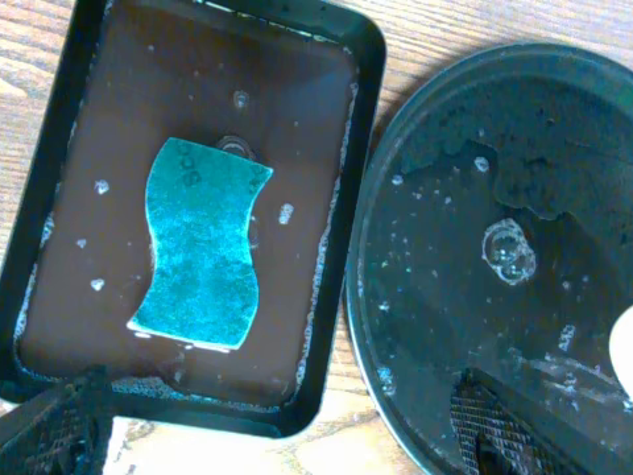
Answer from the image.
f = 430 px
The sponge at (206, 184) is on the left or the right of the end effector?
left
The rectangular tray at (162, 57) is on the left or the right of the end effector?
left
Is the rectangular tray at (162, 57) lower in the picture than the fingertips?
no
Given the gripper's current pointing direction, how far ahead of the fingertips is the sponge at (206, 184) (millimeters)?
approx. 172 millimeters
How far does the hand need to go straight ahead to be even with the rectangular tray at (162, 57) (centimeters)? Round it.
approx. 23 centimeters
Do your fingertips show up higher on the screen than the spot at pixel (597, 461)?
yes
